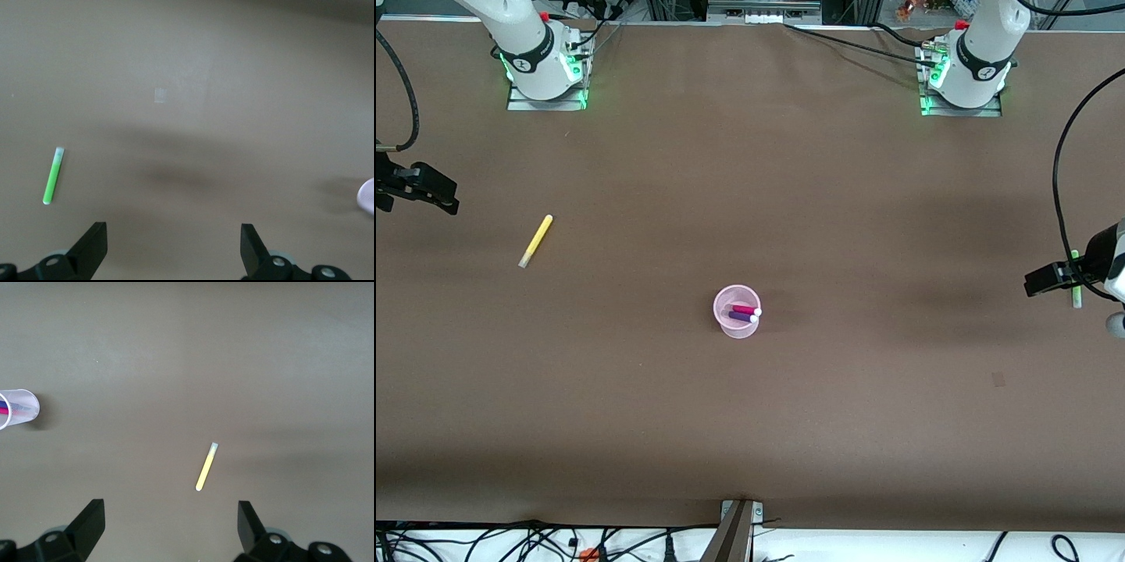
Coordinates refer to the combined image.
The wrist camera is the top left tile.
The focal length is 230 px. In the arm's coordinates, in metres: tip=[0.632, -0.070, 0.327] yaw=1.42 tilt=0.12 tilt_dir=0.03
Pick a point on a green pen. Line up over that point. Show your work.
Green pen: pixel (52, 175)
Going straight down, the gripper lands at: (180, 140)
Error right in the image: about -0.283 m
Error up in the image: about -0.072 m
Image right, in the arm's axes = (cos(yaw), sin(yaw)) = (cos(1.42), sin(1.42)) = (0.150, 0.989)
Image up, in the arm's axes = (-sin(yaw), cos(yaw)) = (-0.989, 0.150)
Move = error right * image right + error up * image up = -0.283 * (0.150, 0.989) + (-0.072) * (-0.989, 0.150) = (0.029, -0.291) m
New position = tip + move = (0.632, -0.070) + (0.029, -0.291) = (0.661, -0.361) m
Length of the move = sqrt(0.029^2 + (-0.291)^2) = 0.292 m
Lined up before moving (within 0.02 m)? 0.292 >= 0.02, so no
